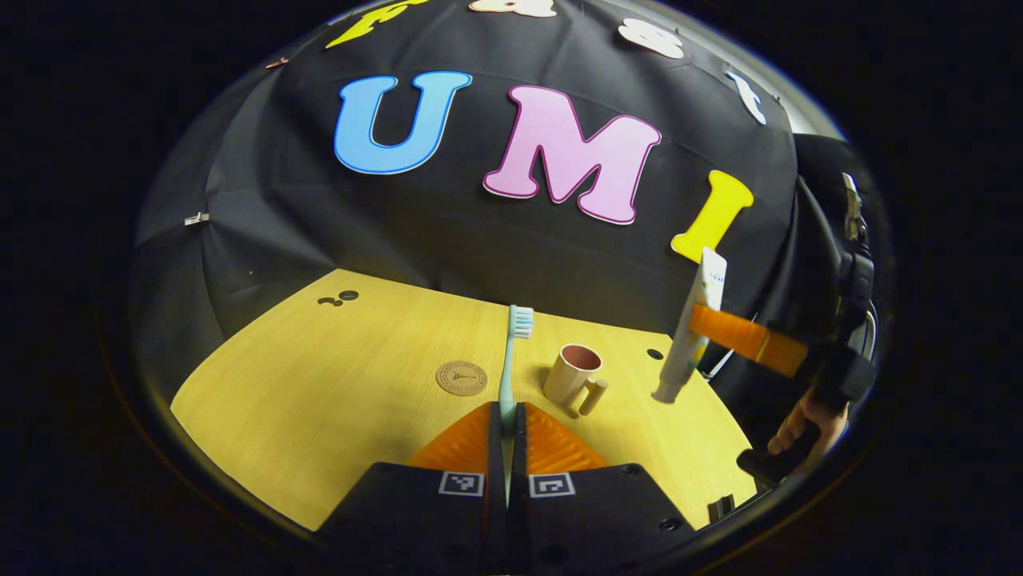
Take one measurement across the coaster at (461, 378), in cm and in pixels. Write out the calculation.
Actual size ≈ 9.3 cm
Opposite edges: (435, 378), (487, 378)
Size in pixels = 487 − 435 = 52 px
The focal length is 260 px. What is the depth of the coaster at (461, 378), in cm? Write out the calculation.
Depth = focal length × actual size / size in pixels = 260 × 9.3 / 52 = 46.5 cm
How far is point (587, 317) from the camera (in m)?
0.721
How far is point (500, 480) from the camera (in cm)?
6.0
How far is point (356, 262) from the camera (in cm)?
64.9
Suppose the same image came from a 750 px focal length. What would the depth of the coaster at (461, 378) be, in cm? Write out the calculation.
Depth = focal length × actual size / size in pixels = 750 × 9.3 / 52 = 134.1 cm
